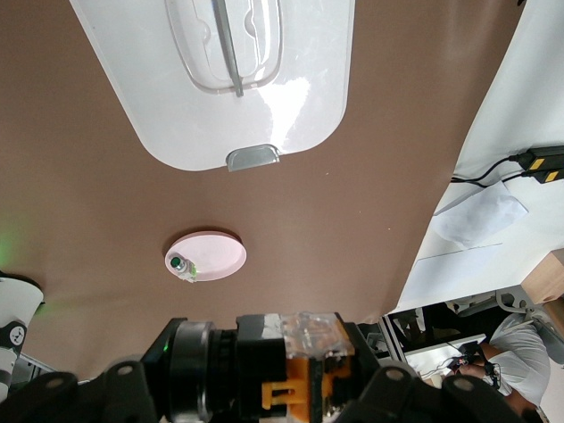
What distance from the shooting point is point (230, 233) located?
77.6 cm

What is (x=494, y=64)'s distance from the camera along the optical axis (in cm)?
56.9

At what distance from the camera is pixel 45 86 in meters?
0.46

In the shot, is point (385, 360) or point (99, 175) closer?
point (385, 360)

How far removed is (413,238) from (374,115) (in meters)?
0.47

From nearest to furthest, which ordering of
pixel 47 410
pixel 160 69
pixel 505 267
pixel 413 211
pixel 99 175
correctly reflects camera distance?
pixel 47 410 → pixel 160 69 → pixel 99 175 → pixel 413 211 → pixel 505 267

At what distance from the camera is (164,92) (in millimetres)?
341

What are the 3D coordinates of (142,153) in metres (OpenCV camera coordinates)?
(-0.230, -0.095, 0.572)

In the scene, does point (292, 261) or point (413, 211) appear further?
point (292, 261)

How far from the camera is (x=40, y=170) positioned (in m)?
0.56

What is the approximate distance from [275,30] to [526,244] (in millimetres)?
1188

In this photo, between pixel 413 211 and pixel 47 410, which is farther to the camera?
pixel 413 211

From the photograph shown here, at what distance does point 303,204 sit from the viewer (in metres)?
0.75

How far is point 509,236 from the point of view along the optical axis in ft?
3.51

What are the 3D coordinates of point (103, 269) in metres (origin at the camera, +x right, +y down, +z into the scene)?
(-0.406, 0.131, 0.784)

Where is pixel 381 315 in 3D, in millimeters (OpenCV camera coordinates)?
(391, 408, 1347)

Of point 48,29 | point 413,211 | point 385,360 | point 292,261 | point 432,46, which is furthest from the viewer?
point 292,261

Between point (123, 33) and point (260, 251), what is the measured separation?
2.017 ft

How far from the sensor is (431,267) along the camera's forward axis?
1123 millimetres

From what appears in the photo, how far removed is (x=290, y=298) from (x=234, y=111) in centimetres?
80.7

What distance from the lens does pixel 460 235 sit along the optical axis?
979 mm

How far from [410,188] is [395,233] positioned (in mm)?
172

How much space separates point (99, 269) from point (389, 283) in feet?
2.81
